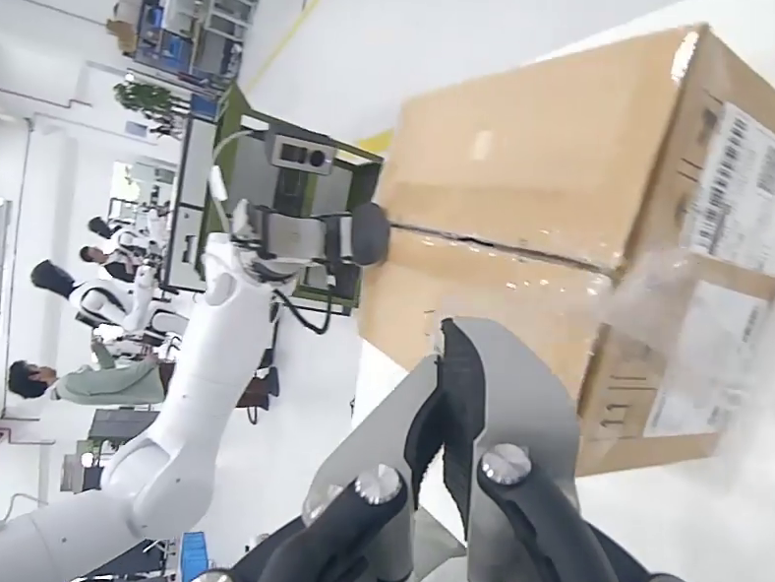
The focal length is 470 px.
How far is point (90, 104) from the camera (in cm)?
545.9
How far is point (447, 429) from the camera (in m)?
0.11
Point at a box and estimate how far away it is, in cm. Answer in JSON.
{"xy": [615, 202], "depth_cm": 24.1}
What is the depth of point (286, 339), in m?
3.18
